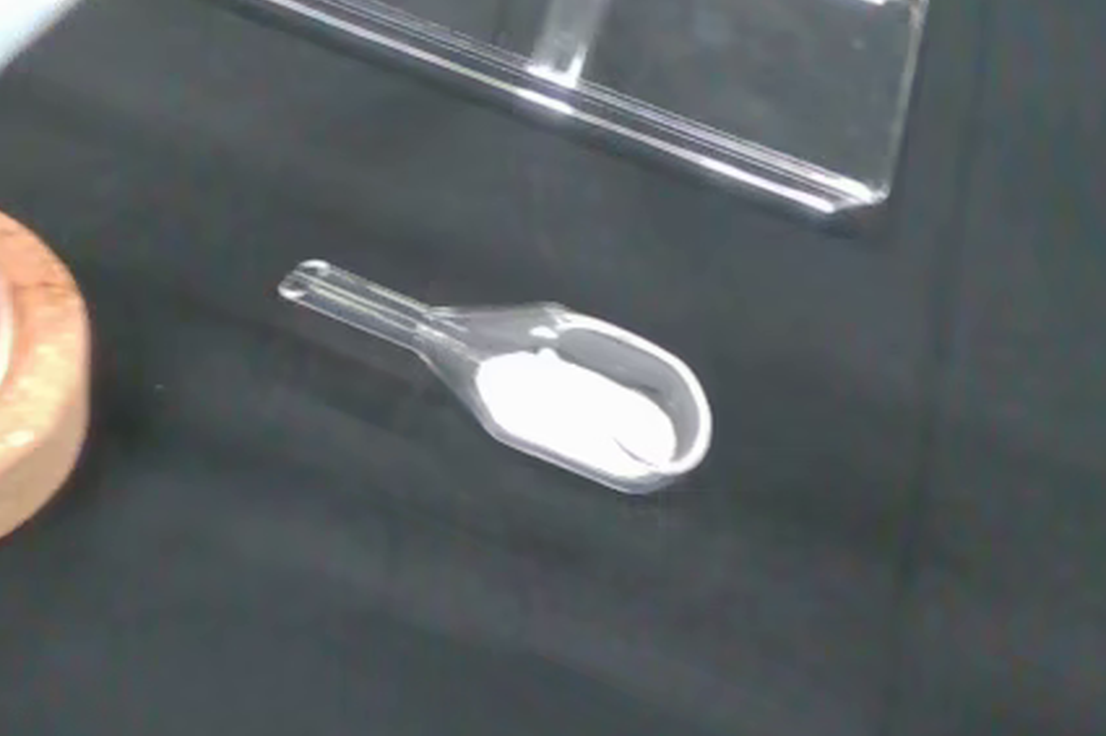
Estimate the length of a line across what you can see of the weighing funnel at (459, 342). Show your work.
Physical span ~ 11.0 cm
Edges: (293, 271), (709, 449)
Apparent span = sqrt((709 - 293)**2 + (449 - 271)**2) = 452 px
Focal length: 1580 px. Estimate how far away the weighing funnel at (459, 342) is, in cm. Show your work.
Distance from the camera = focal length * physical span / apparent span = 1580 * 11.0 / 452 = 38.5 cm
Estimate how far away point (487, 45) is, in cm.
44.3
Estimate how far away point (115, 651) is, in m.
0.330
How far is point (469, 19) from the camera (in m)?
0.446
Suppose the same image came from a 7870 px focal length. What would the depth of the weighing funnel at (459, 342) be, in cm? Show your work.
Distance from the camera = focal length * physical span / apparent span = 7870 * 11.0 / 452 = 191.5 cm
